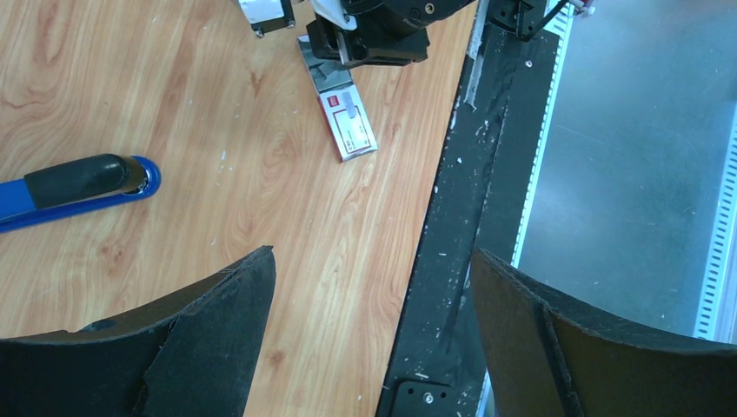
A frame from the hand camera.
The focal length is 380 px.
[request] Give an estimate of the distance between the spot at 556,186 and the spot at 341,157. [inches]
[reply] 10.8
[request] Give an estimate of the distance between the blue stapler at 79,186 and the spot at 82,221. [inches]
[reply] 2.6
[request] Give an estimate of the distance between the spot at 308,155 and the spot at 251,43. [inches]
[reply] 4.5
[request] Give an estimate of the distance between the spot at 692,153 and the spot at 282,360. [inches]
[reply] 24.7
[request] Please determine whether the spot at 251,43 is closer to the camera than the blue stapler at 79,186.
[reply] no
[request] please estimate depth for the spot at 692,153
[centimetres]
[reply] 54.5
